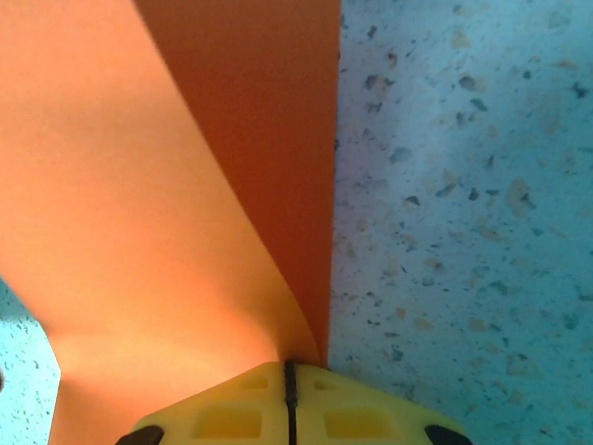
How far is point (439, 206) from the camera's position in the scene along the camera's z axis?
0.069 metres

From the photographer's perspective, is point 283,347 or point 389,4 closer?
point 389,4

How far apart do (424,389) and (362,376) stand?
0.50 inches

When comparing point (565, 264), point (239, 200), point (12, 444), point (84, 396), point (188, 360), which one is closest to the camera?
point (565, 264)

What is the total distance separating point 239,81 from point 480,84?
4.4 cm

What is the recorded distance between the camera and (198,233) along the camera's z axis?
0.095 meters

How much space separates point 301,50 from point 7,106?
0.280 ft

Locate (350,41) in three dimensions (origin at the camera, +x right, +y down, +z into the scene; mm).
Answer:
(9, -31, 69)

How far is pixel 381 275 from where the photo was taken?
7.6cm

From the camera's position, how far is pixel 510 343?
0.226 feet

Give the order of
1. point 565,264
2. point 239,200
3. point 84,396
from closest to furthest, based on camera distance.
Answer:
point 565,264 → point 239,200 → point 84,396

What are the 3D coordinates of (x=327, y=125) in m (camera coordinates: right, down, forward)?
(0.006, -0.018, 0.075)

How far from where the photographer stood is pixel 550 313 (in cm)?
6.5

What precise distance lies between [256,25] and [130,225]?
0.061m

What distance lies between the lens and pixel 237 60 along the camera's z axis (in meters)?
0.079

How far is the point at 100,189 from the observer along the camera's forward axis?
10.7 centimetres

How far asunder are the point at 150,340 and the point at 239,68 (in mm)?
81

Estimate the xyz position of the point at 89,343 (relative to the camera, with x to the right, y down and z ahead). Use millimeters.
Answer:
(-69, 40, 128)

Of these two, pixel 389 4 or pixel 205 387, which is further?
pixel 205 387

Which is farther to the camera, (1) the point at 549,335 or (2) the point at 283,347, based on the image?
(2) the point at 283,347

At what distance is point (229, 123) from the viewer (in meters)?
0.084

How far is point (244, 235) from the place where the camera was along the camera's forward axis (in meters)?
0.090
